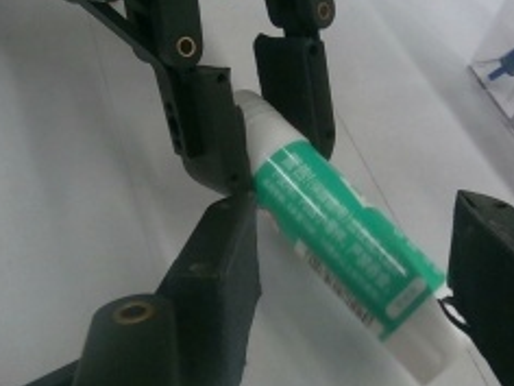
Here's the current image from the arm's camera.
**how long is the green glue stick at x=349, y=243
I need it in cm. Digits only.**
7.7

**What is the distance between the camera and the green glue stick at x=349, y=243? I need it in cm. Digits only.**
12.2

**Set the gripper width for the green glue stick at x=349, y=243: how wide is it? I need it in cm. Digits only.**
2.2

